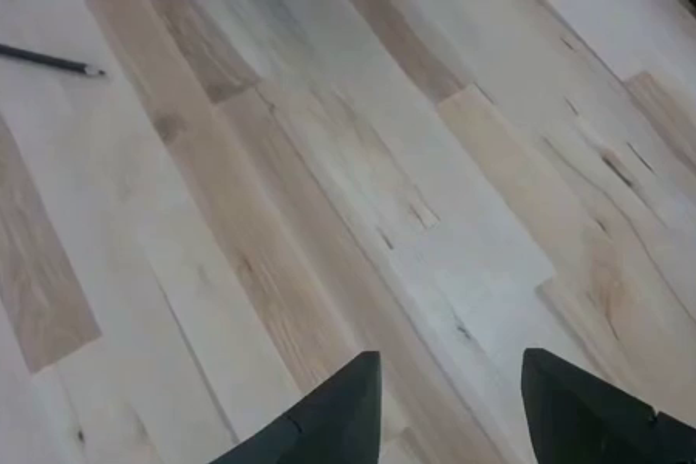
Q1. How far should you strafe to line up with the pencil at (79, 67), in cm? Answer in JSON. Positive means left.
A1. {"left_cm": 25.2}

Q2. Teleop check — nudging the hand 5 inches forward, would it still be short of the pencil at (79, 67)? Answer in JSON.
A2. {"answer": true}

